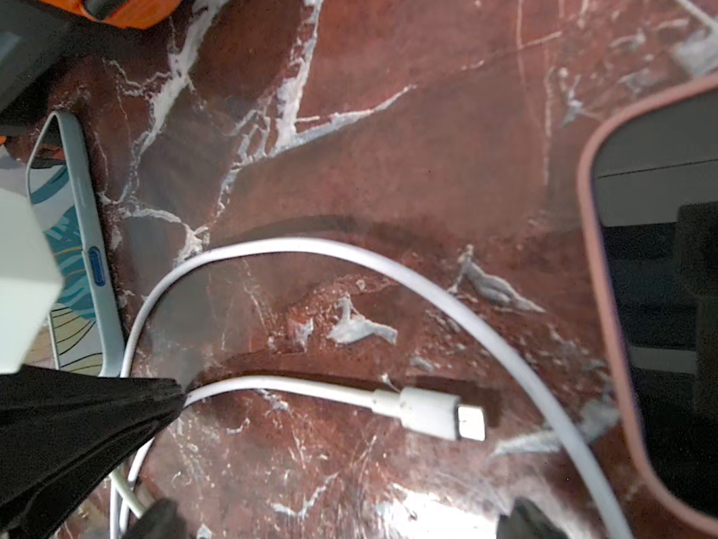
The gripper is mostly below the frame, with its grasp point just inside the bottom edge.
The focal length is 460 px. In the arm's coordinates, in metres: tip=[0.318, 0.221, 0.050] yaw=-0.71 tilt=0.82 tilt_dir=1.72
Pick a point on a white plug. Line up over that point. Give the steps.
White plug: pixel (428, 411)
Going straight down, the gripper lands at: (432, 465)
Error right in the picture ≈ 0.001 m
Error up in the picture ≈ 0.014 m
Picture right, in the arm's axes = (cos(yaw), sin(yaw)) = (cos(-0.71), sin(-0.71)) = (0.758, -0.652)
Picture up, in the arm's axes = (-sin(yaw), cos(yaw)) = (0.652, 0.758)
Move = error right × picture right + error up × picture up = 0.001 × (0.758, -0.652) + 0.014 × (0.652, 0.758) = (0.010, 0.010) m
Target = tip + move = (0.318, 0.221) + (0.010, 0.010) = (0.328, 0.231) m
Length of the move = √(0.010² + 0.010²) = 0.014 m
Lined up to begin with (within 0.02 m)? 0.014 < 0.02, so yes
